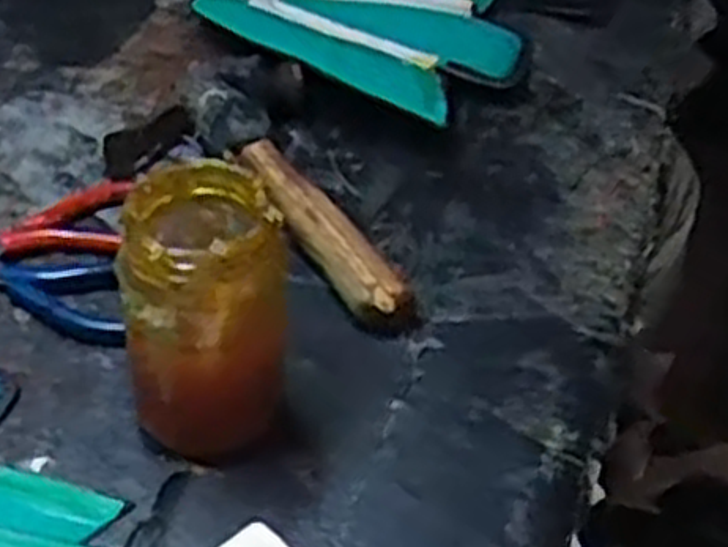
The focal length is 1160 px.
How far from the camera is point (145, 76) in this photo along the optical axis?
2.126 ft

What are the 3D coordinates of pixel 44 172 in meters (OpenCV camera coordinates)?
(-0.163, -0.051, 0.581)

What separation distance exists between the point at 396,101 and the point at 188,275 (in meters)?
0.232

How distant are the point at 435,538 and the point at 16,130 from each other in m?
0.326

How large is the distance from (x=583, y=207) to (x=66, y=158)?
0.266 m

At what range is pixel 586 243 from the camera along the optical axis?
565 millimetres

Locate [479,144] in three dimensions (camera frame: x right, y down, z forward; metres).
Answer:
(0.062, -0.070, 0.626)

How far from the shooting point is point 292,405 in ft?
1.551

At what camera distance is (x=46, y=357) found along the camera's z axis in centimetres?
48.8

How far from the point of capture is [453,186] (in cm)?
60.0

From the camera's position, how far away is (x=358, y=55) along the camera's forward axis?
0.627 m

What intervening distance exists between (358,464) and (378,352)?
2.35 inches

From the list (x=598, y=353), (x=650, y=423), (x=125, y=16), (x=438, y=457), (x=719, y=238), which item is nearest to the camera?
(x=438, y=457)

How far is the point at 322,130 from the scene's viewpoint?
61.4cm

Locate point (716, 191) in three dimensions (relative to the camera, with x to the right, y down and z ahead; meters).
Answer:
(0.451, -0.105, 1.509)

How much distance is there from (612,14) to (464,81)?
0.142 m

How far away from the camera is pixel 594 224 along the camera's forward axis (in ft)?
1.879

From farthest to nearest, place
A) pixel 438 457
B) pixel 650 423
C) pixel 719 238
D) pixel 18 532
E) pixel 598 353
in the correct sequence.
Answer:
1. pixel 719 238
2. pixel 650 423
3. pixel 598 353
4. pixel 438 457
5. pixel 18 532

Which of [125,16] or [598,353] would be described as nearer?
[598,353]

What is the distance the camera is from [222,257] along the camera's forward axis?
382 millimetres

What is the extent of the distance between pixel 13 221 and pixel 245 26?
7.00 inches

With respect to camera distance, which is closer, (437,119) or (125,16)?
(437,119)

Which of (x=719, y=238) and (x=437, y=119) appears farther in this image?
(x=719, y=238)
